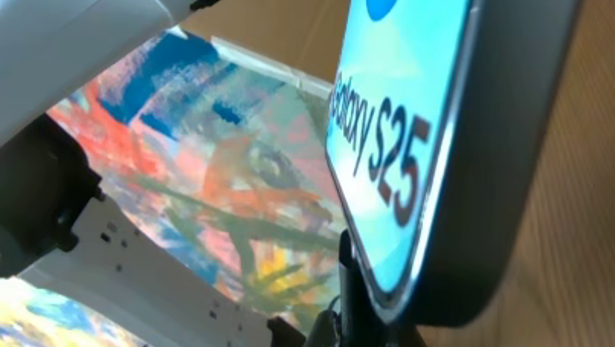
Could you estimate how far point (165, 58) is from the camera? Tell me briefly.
The camera is 36.6 inches from point (165, 58).
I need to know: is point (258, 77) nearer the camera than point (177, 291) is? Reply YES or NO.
NO
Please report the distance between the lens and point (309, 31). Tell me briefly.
It's about 32.5 inches away.
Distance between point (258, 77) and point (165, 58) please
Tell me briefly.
Roughly 6.8 inches in a straight line.
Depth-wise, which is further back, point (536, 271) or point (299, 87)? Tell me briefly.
Point (299, 87) is further away.
